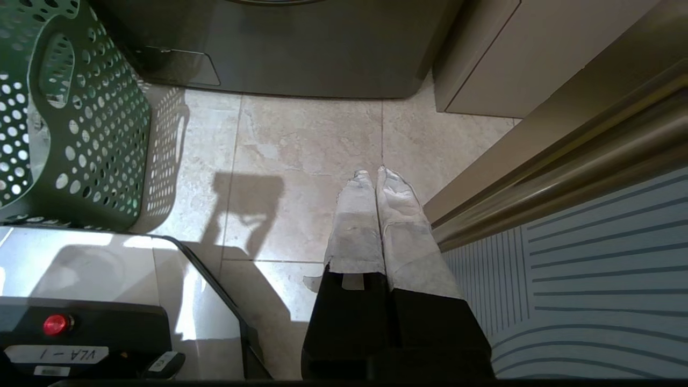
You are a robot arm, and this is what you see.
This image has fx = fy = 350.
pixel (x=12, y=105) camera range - 26.4 inches
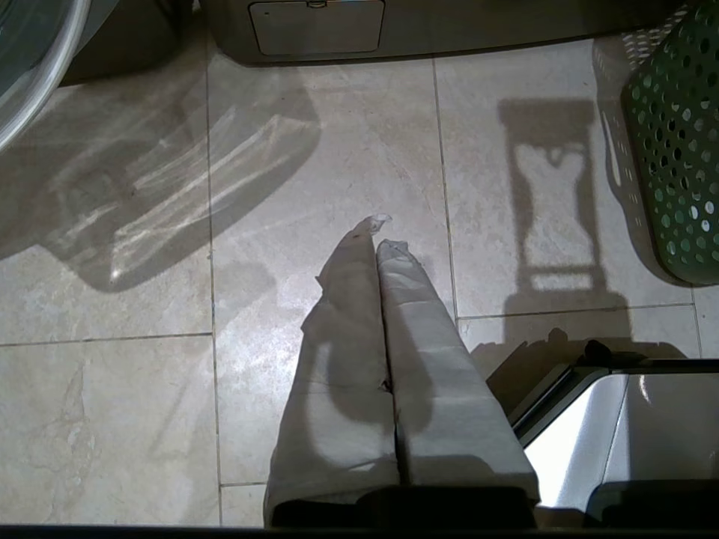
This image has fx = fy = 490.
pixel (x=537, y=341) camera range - 27.2 inches
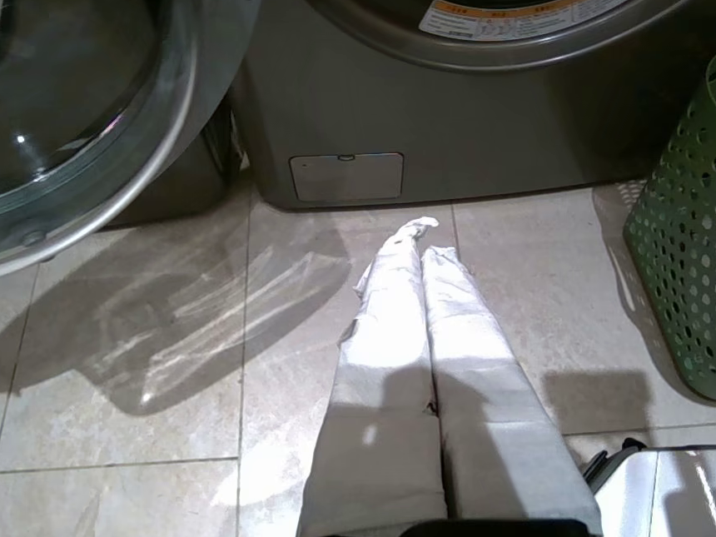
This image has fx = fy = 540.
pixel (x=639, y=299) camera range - 32.3 inches
